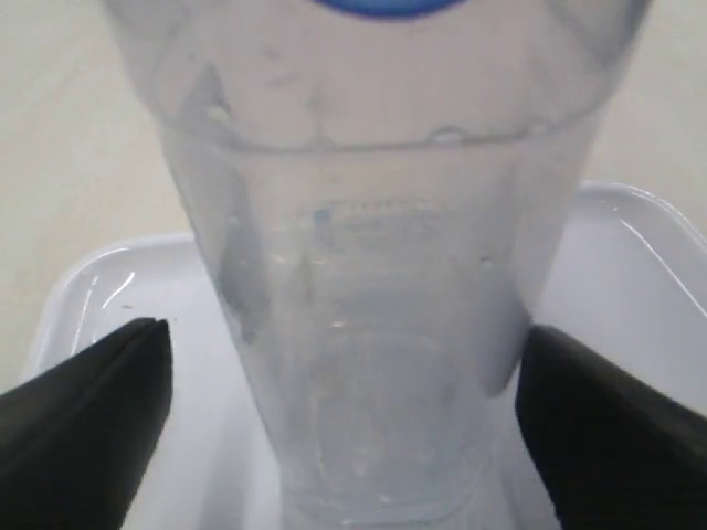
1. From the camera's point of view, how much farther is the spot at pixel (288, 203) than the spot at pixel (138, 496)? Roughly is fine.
Around 0.07 metres
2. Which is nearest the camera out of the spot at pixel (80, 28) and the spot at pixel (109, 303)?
The spot at pixel (109, 303)
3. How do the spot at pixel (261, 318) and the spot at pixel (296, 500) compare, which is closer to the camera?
The spot at pixel (296, 500)
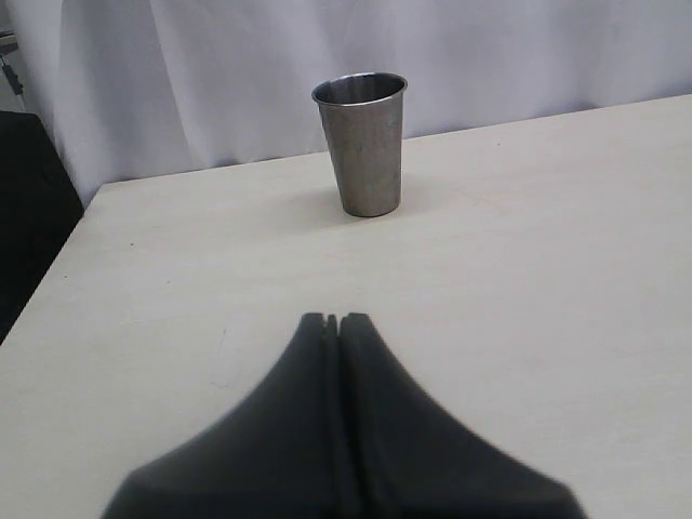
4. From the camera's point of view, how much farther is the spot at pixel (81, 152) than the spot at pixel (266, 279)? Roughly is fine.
Around 0.18 metres
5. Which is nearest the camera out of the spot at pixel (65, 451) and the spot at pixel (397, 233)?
The spot at pixel (65, 451)
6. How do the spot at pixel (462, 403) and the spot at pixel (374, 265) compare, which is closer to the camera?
The spot at pixel (462, 403)
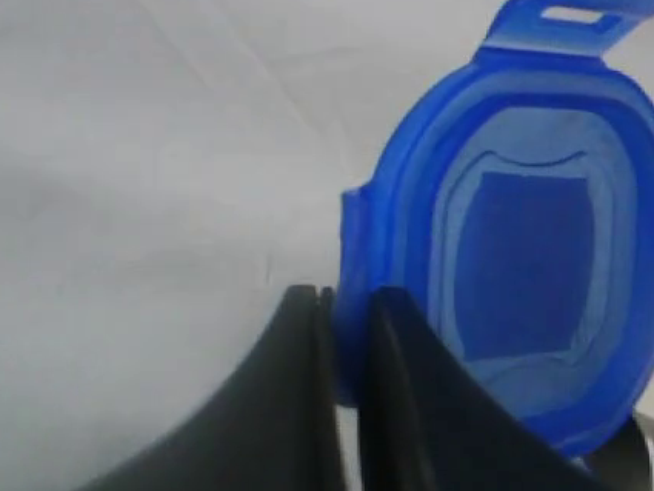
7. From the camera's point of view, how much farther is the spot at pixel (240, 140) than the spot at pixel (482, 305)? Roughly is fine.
Around 0.28 metres
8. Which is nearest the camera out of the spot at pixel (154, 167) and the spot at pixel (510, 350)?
The spot at pixel (510, 350)
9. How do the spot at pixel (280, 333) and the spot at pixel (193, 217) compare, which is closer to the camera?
The spot at pixel (280, 333)
